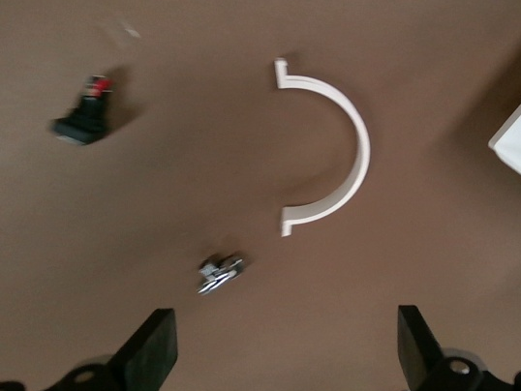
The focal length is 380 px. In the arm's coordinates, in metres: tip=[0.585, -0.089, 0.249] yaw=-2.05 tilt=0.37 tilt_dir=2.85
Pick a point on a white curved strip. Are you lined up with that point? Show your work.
White curved strip: pixel (293, 215)
Where the gripper would land: (284, 127)
Gap right in the picture ≈ 0.006 m
Gap up in the picture ≈ -0.100 m
Picture right, in the arm's axes = (cos(yaw), sin(yaw)) = (cos(-2.05), sin(-2.05)) = (-0.461, -0.887)
Picture up, in the arm's axes = (-sin(yaw), cos(yaw)) = (0.887, -0.461)
Move = gap right × picture right + gap up × picture up = 0.006 × (-0.461, -0.887) + (-0.100) × (0.887, -0.461) = (-0.091, 0.041) m
New position = tip + move = (0.585, -0.089) + (-0.091, 0.041) = (0.494, -0.048) m
Distance to move = √((-0.091)² + 0.041²) = 0.100 m
Lined up (within 0.02 m)? 0.100 ≥ 0.02, so no
